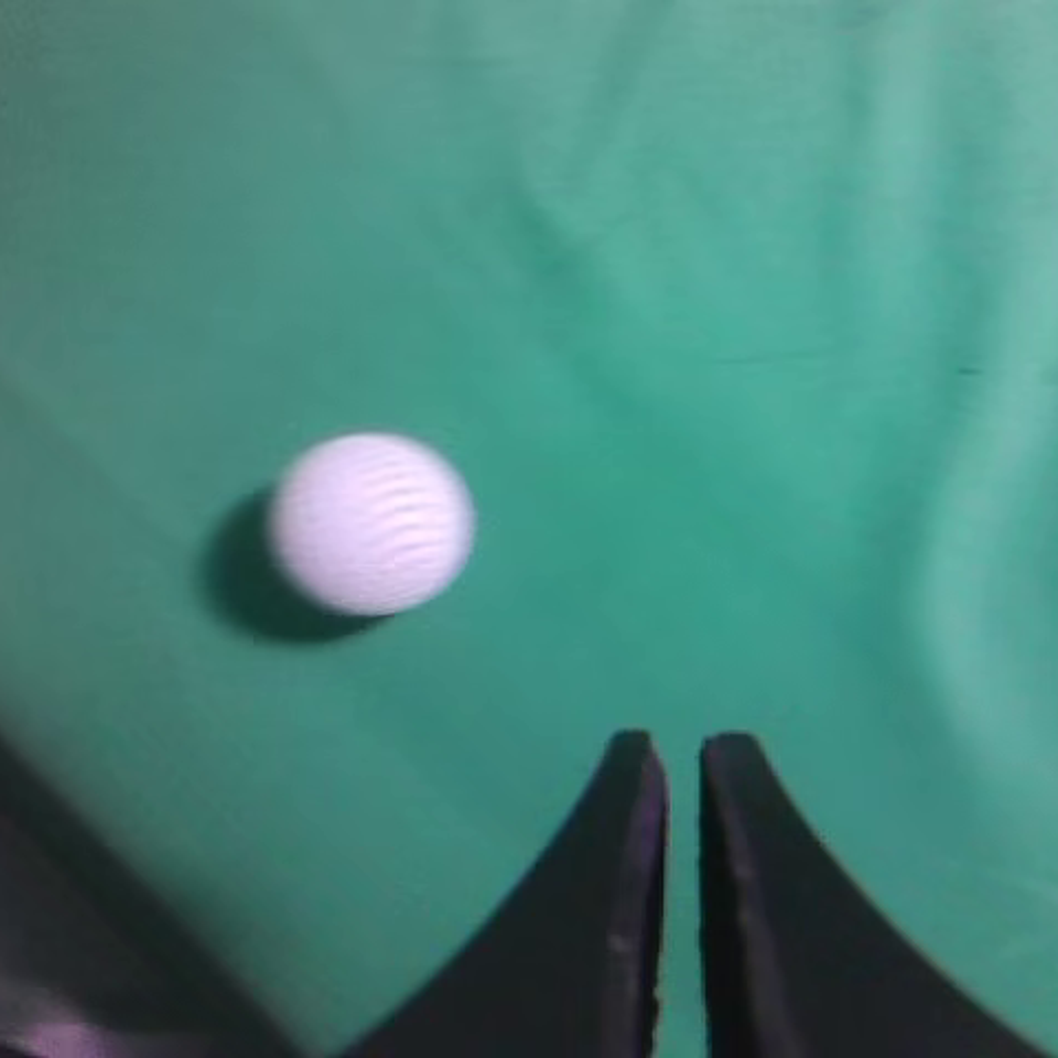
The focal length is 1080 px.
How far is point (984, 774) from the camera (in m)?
0.244
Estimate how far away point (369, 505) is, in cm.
24.3
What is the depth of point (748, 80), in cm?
26.9
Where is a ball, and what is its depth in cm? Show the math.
Location: (371, 508)
Edge pixels: (372, 433), (372, 616)
Size in the image = 616 − 433 = 183 px
Real size ≈ 4.3 cm
Depth = focal length × real size ÷ size in the image = 1080 × 4.3 ÷ 183 = 25.4 cm
